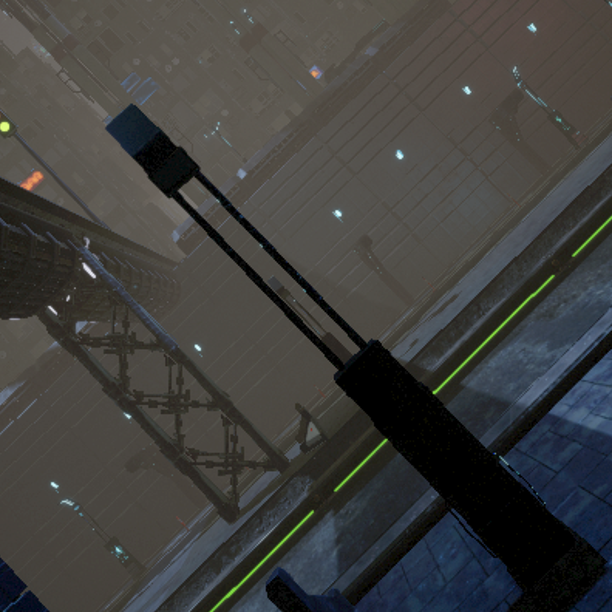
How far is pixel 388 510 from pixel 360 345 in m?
8.09

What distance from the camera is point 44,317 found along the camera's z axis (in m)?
18.2

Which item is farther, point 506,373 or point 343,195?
point 343,195

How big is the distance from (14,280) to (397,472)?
12.1 metres

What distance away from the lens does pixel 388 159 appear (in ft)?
104

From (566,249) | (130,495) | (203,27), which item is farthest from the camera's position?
(203,27)

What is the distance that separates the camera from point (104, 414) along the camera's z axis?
103ft

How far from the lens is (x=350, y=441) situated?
16087 millimetres

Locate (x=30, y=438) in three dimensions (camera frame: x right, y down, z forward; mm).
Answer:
(-17048, 8214, 31204)

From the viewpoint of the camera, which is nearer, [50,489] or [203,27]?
[50,489]

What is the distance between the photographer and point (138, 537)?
1219 inches

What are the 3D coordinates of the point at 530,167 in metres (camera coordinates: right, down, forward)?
(14.57, -8.91, 31.48)

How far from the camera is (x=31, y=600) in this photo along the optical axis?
207 inches

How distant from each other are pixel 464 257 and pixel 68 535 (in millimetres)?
29209

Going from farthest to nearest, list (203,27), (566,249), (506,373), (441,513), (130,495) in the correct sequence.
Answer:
(203,27) > (130,495) > (566,249) > (506,373) > (441,513)

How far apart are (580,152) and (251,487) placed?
2336 centimetres

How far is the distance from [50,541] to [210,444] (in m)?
11.4

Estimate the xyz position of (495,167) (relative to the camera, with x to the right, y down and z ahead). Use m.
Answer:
(12.19, -8.84, 31.31)

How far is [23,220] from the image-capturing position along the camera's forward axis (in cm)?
1517

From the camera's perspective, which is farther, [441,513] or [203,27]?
[203,27]

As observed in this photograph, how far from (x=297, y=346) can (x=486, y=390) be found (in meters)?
19.6

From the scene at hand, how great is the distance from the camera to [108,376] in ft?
61.1

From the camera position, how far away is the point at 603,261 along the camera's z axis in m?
12.9
